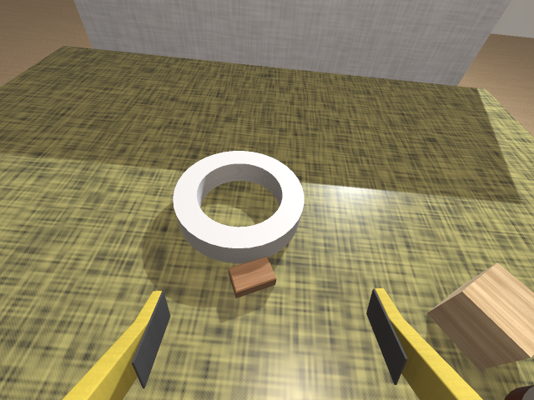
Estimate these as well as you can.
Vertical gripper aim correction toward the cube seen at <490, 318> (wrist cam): Down.
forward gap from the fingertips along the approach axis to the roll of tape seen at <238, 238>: 3 inches.
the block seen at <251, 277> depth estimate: 8 inches.
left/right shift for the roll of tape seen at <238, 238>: Left 1 inch.
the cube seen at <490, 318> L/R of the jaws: Right.
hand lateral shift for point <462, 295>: Right 5 inches.
